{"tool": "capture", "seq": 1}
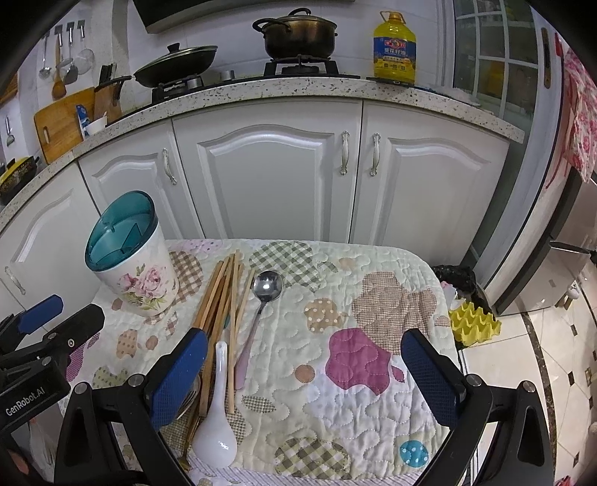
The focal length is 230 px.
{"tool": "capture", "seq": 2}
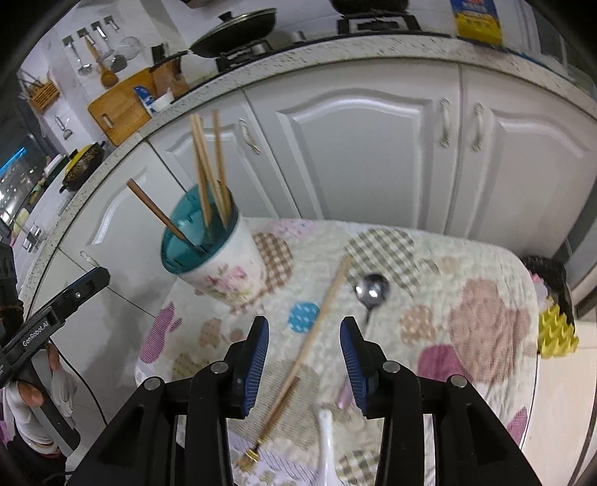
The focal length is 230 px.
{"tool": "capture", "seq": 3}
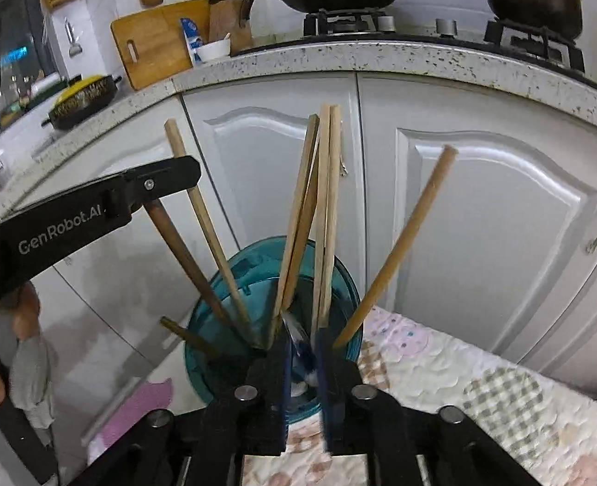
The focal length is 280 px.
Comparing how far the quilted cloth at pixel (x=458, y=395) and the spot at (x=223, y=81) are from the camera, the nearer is the quilted cloth at pixel (x=458, y=395).
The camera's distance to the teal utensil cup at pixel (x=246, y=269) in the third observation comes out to 0.21 m.
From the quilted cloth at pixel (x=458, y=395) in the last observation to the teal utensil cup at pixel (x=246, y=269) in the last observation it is 0.23 m.
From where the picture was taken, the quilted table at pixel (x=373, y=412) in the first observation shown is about 0.19 m away.
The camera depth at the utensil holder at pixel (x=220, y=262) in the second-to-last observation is 0.24 m.
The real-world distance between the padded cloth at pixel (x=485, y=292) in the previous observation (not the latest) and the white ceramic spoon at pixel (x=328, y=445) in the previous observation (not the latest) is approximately 0.25 m.
